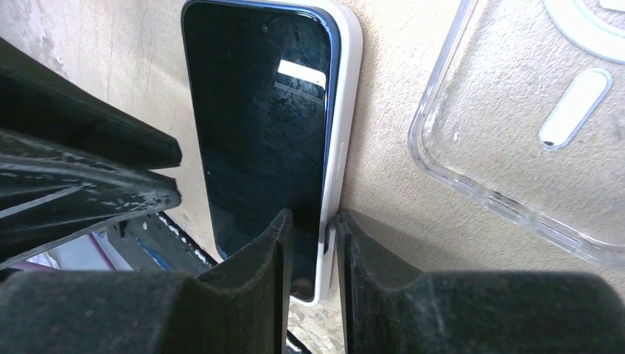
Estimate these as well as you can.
Tell me how much farther the gripper must advance to line up with the phone at x=274, y=51. Give it in mm.
Answer:
around 30 mm
Is the case at x=517, y=134 on the left or right of the gripper as seen in the photo?
Answer:
right
Verify: TCP axis passes within 34 mm of the phone at x=274, y=51. Reply YES or NO.
Answer:
NO
